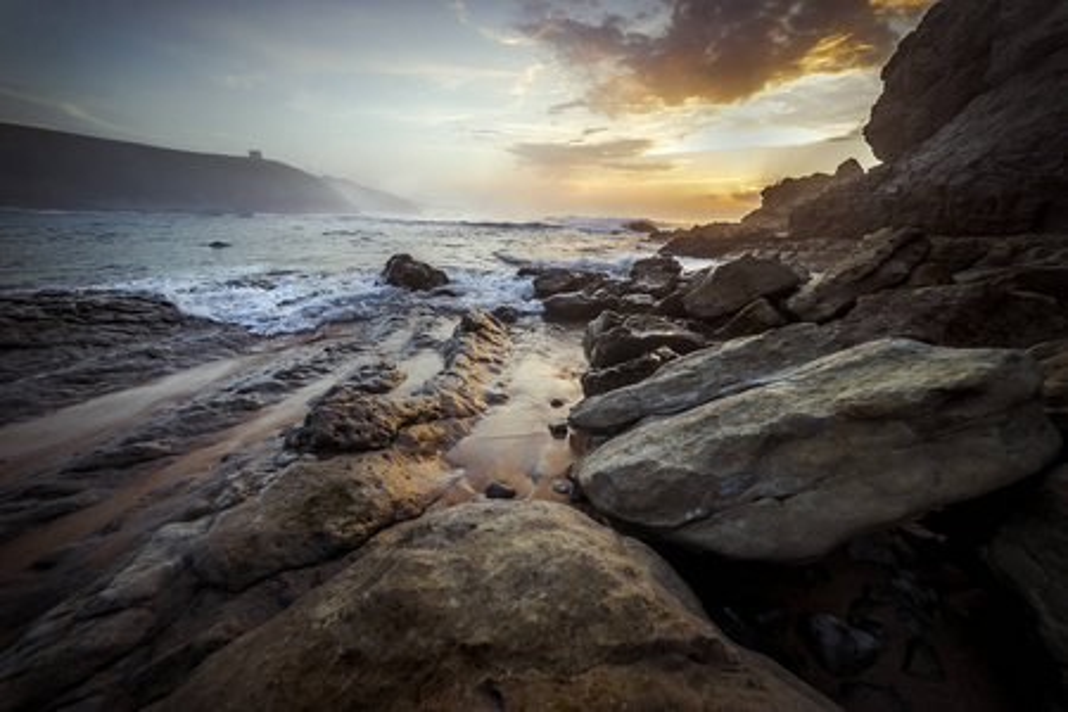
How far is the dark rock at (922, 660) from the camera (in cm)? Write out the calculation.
Opposite edges: (901, 668), (943, 669)
Actual size ≈ 21.1 cm
Apparent size = √((943 - 901)² + (669 - 668)²) = 42 px
Focal length ≈ 380 px
Distance from the camera = focal length × actual size / apparent size = 380 × 21.1 / 42 = 190.9 cm
